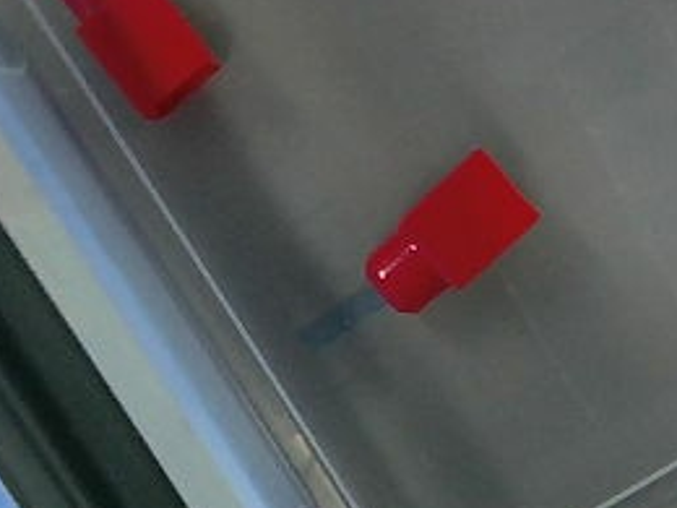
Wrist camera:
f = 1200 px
How far is the point at column 389, row 428 from me, looking through this camera (meters)?
0.448 meters

Tell me the distance from the viewpoint to the point at column 670, row 256. Give it in meters.
0.444 meters

Now find how far the point at column 417, row 308 is from the point at column 670, row 256. Give it in meters.
0.097 meters

Between the point at column 415, row 360 and the point at column 214, row 89, what's the distance (meters)?
0.124 meters

How far apart, point to point, are the point at column 527, row 485 and the point at column 389, row 428 (meters)?
0.056 meters

Depth to the point at column 527, row 485, please. Give it in meters.
0.448 meters

How far does the point at column 415, row 360 lie from the point of view of this shot (meters)?
0.447 meters

Taking 0.2 meters as the threshold, is the point at column 214, row 89 beyond it from the camera?
Yes

